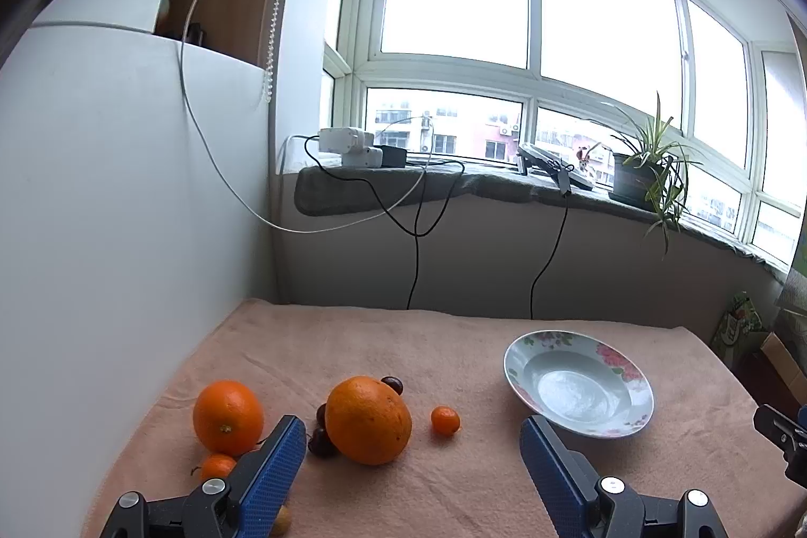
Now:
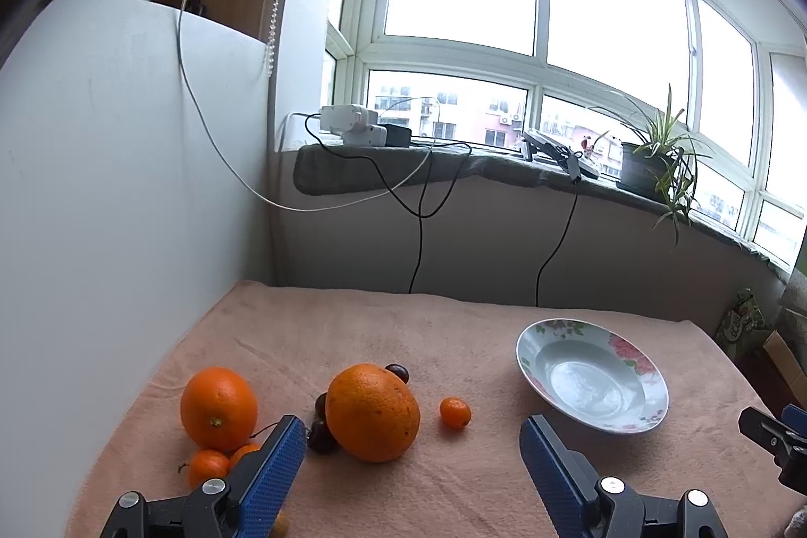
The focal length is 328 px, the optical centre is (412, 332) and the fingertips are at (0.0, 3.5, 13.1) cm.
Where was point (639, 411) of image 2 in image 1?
[625, 416]
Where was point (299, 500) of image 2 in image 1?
[302, 499]
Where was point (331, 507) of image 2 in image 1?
[330, 505]
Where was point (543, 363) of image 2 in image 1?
[530, 373]
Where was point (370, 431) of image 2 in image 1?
[364, 437]
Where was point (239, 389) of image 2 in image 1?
[247, 399]
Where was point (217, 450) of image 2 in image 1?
[227, 454]
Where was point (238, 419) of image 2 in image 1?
[246, 427]
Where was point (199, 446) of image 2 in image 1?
[210, 451]
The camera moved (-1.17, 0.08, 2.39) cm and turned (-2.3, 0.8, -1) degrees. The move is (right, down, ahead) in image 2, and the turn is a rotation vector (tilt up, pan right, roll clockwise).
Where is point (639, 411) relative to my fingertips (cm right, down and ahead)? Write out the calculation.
Same point in image 1: (625, 416)
Lens distortion: too large to triangulate
Depth by eye ~ 26.5 cm
Right of the camera ~ 22.9 cm
Down from the camera ~ 7.9 cm
From the fingertips = (right, down, depth) - fingertips = (22.9, 7.9, 26.5) - (0.0, 3.5, 13.1) = (22.9, 4.4, 13.4) cm
Between the fingers? no
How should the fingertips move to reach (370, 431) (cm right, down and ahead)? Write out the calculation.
Same point in image 1: (364, 437)
Lens distortion: too large to triangulate
Depth by eye ~ 20.6 cm
Right of the camera ~ -2.7 cm
Down from the camera ~ 6.5 cm
From the fingertips = (right, down, depth) - fingertips = (-2.7, 6.5, 20.6) - (0.0, 3.5, 13.1) = (-2.7, 3.0, 7.5) cm
Between the fingers? no
